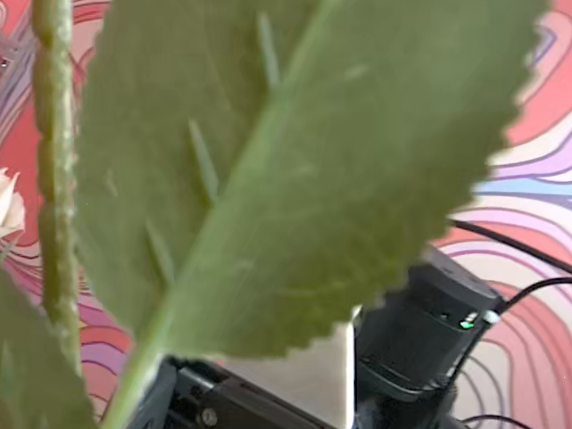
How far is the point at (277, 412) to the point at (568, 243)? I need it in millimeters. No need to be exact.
660
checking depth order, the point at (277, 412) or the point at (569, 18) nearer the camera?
point at (277, 412)
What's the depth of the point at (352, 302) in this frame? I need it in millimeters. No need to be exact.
81
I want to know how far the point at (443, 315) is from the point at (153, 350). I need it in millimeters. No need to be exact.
236
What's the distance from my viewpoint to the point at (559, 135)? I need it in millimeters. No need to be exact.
830
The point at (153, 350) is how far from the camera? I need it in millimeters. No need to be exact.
79
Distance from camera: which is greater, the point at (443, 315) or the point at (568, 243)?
point at (568, 243)
